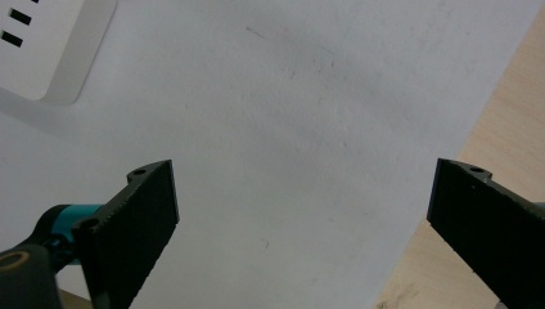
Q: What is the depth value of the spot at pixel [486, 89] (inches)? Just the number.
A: 8.4
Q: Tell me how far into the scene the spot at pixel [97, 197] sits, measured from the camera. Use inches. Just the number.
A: 8.1
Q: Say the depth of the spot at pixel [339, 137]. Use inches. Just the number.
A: 8.3
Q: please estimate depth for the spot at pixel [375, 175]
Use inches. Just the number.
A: 8.5
